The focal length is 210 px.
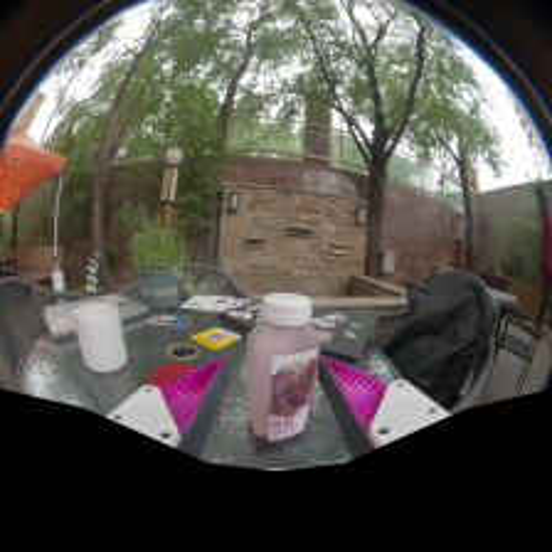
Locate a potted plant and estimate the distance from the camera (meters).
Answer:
(158, 255), 0.556 meters

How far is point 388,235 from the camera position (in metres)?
3.608

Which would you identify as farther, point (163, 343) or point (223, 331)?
point (223, 331)

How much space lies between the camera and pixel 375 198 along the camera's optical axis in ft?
10.847

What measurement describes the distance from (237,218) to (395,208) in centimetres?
291.6

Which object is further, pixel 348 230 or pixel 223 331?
pixel 348 230

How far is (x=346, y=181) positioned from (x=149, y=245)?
3525 mm

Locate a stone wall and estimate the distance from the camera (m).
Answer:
[292, 227], 3.277 m

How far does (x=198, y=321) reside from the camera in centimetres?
51.7

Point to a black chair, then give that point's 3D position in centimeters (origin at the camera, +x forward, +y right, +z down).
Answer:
(449, 333), at (36.4, 40.5, 13.9)

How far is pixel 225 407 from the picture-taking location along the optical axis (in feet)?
0.755

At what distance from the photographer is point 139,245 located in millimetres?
542

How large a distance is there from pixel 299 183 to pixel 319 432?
3.414 meters

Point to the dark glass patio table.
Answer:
(149, 365)

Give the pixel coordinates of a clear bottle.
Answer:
(282, 370)

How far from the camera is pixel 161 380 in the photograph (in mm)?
257

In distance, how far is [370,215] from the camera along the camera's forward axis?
3.404m

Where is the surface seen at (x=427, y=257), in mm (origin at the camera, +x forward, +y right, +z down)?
(3898, 3326, -381)

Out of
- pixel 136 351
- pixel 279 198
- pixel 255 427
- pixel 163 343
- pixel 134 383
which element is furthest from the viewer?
pixel 279 198

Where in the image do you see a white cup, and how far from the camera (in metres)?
(99,333), 0.222 metres

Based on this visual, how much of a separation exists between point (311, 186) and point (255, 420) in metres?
3.482

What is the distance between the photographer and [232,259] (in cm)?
322.4

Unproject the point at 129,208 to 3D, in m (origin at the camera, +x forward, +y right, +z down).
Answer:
(2.032, -1.772, -0.797)
